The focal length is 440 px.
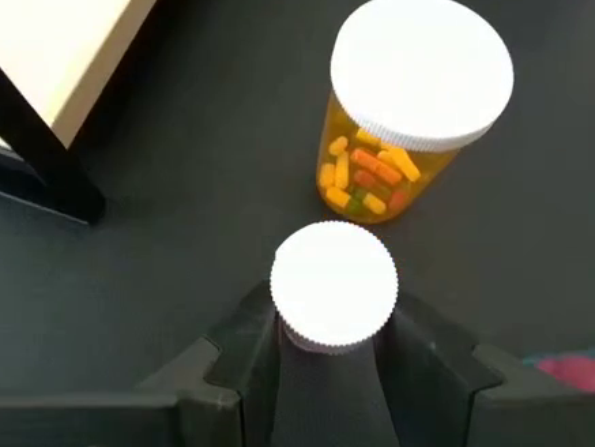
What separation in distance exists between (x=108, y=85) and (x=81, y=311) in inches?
3.55

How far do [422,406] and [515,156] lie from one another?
0.454ft

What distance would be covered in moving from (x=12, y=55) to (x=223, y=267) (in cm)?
9.1

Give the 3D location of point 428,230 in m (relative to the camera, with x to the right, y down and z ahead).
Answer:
(0.049, 0.003, 0.165)

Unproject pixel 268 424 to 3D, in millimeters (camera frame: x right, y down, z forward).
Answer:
(-5, 38, 82)

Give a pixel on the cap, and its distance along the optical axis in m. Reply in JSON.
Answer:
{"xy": [334, 331], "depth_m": 0.090}

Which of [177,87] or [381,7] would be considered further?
[177,87]

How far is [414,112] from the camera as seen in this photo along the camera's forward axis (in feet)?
0.351

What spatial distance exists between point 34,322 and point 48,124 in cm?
6.7

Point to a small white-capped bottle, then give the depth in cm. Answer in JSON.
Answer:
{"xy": [334, 286], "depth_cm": 9.3}

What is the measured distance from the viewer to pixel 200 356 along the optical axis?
67mm

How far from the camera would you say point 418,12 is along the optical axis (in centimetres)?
11.8

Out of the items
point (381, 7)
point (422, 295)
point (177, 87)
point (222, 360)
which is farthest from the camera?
point (177, 87)

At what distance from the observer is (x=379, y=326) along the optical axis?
88 mm

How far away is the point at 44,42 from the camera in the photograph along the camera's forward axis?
0.420 feet

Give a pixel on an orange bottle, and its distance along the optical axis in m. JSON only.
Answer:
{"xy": [406, 111], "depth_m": 0.107}

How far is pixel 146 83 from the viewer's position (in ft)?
0.580

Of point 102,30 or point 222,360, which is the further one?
point 102,30

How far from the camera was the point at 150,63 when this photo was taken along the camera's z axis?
180 mm

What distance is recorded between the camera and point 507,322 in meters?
0.156
